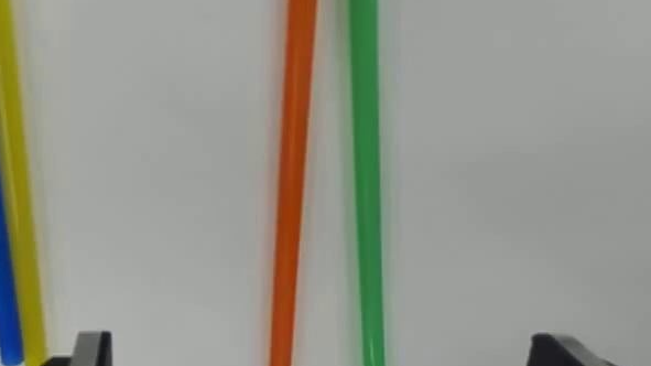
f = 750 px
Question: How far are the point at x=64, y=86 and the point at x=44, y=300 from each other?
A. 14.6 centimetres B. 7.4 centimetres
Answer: B.

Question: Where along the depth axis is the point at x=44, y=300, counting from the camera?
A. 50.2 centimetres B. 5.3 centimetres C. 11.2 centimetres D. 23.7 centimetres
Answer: D.

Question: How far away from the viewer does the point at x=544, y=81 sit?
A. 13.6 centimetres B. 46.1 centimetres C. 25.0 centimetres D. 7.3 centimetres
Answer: C.

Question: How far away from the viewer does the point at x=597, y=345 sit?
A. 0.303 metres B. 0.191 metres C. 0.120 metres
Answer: A.

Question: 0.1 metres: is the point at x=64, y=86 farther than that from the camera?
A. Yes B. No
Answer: A.

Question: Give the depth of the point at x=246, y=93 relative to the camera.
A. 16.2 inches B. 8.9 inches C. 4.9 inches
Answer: B.

